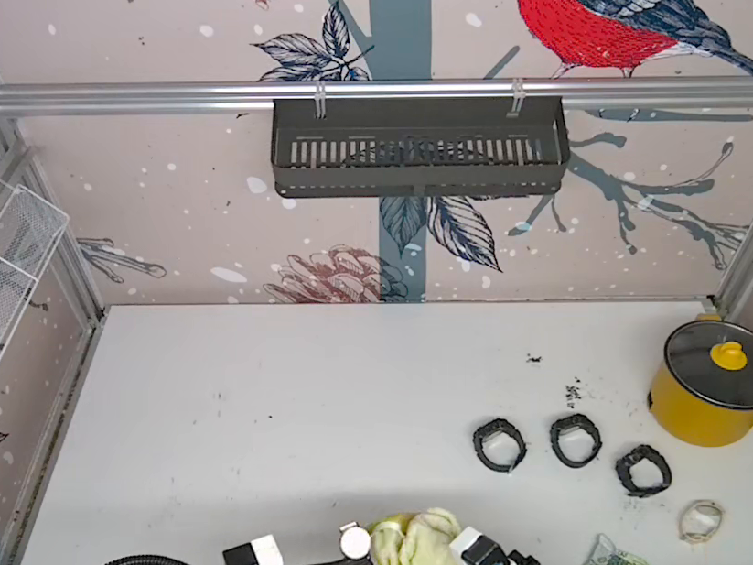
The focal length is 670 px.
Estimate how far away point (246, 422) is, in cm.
108.0
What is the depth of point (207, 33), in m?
0.91
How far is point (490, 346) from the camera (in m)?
1.19
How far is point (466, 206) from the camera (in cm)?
112.9
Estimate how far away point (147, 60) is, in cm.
92.4
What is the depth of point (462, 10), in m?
0.90
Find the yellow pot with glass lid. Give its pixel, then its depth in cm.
(714, 380), 98.3 cm
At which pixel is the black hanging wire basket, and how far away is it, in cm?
(401, 146), 107.9 cm
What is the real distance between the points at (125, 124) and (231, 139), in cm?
15.6
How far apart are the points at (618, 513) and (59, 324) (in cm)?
98.6
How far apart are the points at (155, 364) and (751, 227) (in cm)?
105.4
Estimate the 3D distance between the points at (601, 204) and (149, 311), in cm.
83.7
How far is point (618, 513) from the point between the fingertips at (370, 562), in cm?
48.7
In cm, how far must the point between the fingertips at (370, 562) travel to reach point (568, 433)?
49.4
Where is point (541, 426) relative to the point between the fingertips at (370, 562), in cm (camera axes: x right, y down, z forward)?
27.0, -9.4, 41.0
